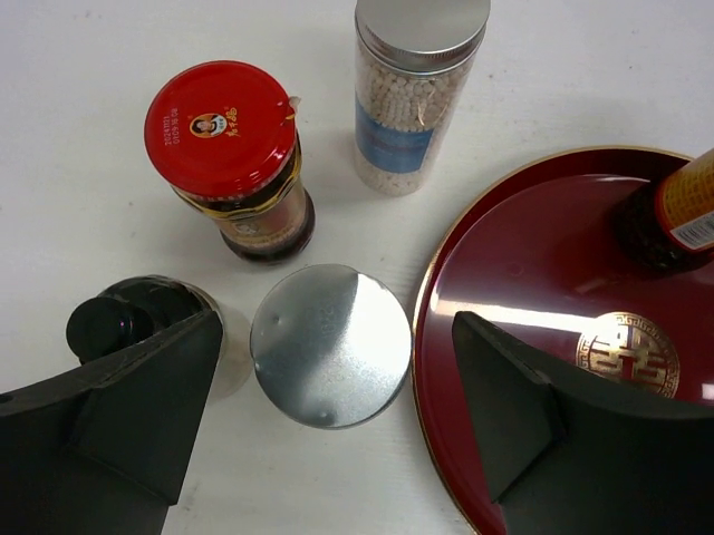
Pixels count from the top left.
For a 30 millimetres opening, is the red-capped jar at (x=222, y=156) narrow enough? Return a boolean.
false
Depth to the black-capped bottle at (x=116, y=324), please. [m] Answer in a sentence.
The camera is separated from the black-capped bottle at (x=116, y=324) by 0.164 metres.
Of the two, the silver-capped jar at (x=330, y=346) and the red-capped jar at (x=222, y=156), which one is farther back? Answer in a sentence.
In this photo, of the silver-capped jar at (x=330, y=346) and the red-capped jar at (x=222, y=156), the more distant one is the red-capped jar.
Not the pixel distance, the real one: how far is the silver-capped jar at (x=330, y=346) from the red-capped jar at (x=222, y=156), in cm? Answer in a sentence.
The red-capped jar at (x=222, y=156) lies at a distance from the silver-capped jar at (x=330, y=346) of about 9.4 centimetres.
